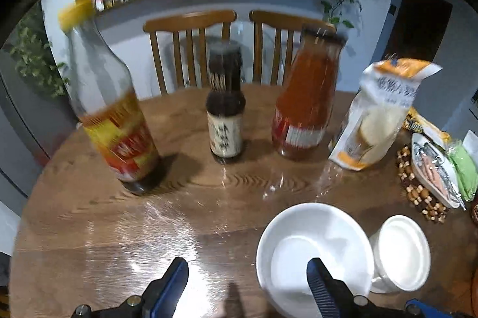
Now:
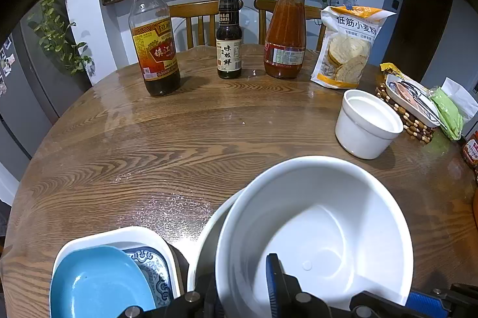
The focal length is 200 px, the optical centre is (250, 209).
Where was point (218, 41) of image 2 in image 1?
[210, 116]
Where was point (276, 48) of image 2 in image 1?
[292, 126]
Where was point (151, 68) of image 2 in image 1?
[120, 167]
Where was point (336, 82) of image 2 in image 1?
[360, 164]
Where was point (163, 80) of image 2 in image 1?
[139, 180]
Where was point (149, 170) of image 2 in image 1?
out of view
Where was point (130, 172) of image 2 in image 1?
out of view
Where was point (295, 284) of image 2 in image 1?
out of view
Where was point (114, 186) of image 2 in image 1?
out of view
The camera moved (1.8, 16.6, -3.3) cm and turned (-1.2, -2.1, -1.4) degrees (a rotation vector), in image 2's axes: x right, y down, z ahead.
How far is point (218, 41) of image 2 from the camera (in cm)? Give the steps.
Match in image 1: (210, 116)
Lens distortion: too large to triangulate
Estimated depth ~ 23.6 cm
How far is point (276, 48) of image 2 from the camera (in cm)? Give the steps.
Match in image 1: (292, 126)
Lens distortion: too large to triangulate
Estimated depth ~ 25.2 cm
